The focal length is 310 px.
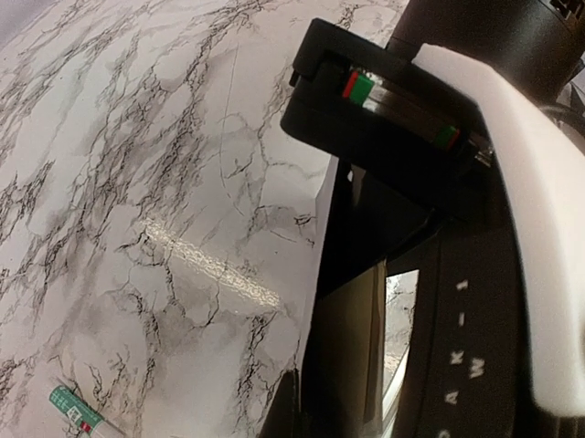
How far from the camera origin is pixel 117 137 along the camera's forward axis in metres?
0.260

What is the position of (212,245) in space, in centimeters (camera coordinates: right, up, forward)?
(-6.9, -1.6, 24.1)

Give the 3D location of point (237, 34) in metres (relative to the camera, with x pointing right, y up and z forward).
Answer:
(-0.073, 0.228, 0.314)

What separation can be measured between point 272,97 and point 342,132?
0.248 meters

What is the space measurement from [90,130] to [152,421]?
282 mm

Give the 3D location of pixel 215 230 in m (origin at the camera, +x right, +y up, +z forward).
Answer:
(-0.067, -0.004, 0.245)

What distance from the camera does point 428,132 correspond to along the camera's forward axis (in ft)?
0.215

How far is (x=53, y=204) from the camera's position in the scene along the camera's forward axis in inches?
9.20

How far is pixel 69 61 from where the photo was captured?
285 millimetres

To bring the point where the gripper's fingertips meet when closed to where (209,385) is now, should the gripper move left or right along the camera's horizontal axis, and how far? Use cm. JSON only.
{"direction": "left", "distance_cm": 6.9}

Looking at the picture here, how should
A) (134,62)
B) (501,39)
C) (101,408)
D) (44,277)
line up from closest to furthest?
(501,39)
(101,408)
(44,277)
(134,62)

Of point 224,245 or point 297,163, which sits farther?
point 297,163

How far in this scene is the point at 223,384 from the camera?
0.211 meters

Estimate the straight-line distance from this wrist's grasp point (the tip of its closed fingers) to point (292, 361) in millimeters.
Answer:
139

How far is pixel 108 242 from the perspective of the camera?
23.1cm

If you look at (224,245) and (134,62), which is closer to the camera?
(224,245)

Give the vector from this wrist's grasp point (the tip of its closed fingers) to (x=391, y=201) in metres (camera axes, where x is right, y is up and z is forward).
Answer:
(0.027, 0.060, -0.003)

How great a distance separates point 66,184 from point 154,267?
0.133 metres

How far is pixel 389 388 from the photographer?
0.728 feet

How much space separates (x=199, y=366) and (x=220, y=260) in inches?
3.38

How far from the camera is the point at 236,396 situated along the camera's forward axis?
0.685 feet

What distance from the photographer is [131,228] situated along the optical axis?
0.778 ft

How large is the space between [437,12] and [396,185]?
0.052m

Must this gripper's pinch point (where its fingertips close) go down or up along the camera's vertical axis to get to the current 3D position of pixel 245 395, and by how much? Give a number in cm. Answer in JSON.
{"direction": "down", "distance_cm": 7.7}

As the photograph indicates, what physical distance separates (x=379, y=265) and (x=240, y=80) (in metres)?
0.266

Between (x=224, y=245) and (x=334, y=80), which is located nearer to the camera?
(x=334, y=80)

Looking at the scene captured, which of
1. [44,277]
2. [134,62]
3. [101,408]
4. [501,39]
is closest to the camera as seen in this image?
[501,39]
